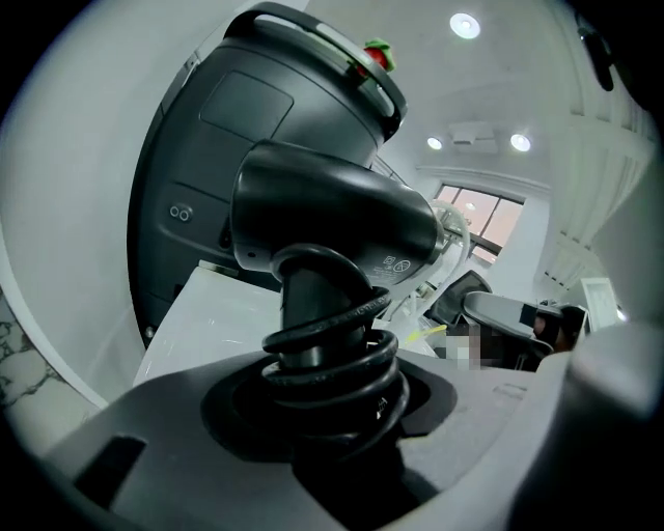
**How far from the camera would you say the spot at pixel 414,158 is in meters?**
5.28 metres

**Quick check: how far is the spot at pixel 416,150 from the spot at pixel 192,307 in meters?**
7.59 metres

**I need the actual distance from the spot at pixel 453,145 to the spot at pixel 455,302, not the on-screen one. Use meters.**
5.77 metres

**Please tell me whether the spot at pixel 453,145 or the spot at pixel 277,189 is farther from the camera.**
the spot at pixel 453,145

**In this picture, how far from the camera is the spot at pixel 192,307 in meters?**
0.17 metres

**Judging from the image, how far is the spot at pixel 414,158 from the spot at pixel 451,167 in meters?**
1.59 metres

**camera distance: the spot at pixel 416,150 less than the spot at pixel 455,302? True or false?**
false

